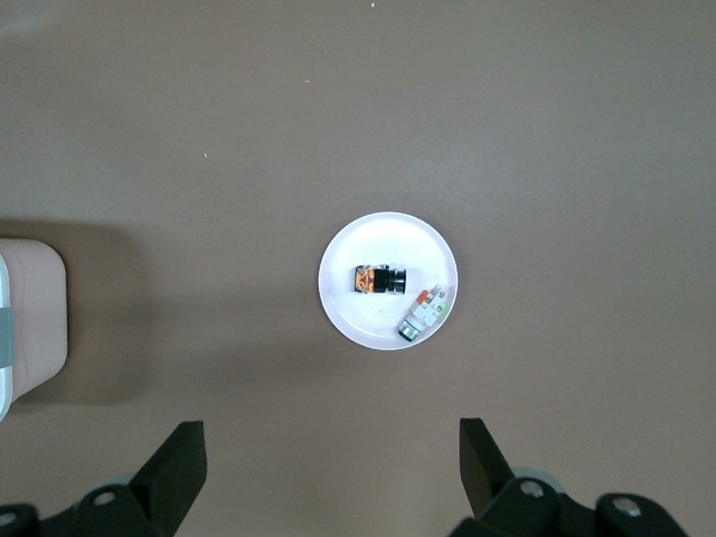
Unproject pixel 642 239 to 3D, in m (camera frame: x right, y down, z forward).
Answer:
(0.380, -0.041, 0.579)

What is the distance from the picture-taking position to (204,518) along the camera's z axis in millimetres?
628

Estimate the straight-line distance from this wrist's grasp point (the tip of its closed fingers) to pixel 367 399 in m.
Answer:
0.460

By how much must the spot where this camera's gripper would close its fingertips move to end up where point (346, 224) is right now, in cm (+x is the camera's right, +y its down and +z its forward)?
(-0.9, -12.2, 42.2)

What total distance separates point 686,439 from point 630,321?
0.623 feet

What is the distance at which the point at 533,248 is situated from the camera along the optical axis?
0.583m

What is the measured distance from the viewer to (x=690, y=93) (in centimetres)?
55.9

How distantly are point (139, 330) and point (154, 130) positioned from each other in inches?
10.86

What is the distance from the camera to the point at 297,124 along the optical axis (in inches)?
22.56

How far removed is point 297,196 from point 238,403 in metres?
0.302

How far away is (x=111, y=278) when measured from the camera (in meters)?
0.597

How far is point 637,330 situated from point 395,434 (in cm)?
36.4

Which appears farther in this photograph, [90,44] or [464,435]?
[90,44]

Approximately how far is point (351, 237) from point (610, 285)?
1.174 ft

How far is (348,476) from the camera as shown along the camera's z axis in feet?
2.030

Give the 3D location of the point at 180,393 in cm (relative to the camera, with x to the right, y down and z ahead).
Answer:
(-25.5, 17.5, 61.1)

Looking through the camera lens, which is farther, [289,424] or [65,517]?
[289,424]

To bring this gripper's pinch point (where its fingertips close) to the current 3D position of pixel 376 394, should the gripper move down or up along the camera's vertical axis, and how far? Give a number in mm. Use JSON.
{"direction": "down", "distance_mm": 114}

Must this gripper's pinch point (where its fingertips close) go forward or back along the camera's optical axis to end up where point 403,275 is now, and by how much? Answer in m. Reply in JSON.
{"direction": "forward", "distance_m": 0.396}

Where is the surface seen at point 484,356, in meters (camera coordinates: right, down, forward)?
(0.172, 0.119, 0.598)

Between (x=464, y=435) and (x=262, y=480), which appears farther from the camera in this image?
(x=262, y=480)

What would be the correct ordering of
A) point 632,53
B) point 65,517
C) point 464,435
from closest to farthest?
1. point 65,517
2. point 464,435
3. point 632,53

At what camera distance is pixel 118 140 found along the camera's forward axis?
1.900 ft

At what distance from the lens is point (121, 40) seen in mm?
566

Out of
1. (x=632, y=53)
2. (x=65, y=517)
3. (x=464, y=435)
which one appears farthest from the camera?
(x=632, y=53)

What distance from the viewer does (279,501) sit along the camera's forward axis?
2.049 feet

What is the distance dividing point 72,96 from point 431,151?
1.595 feet
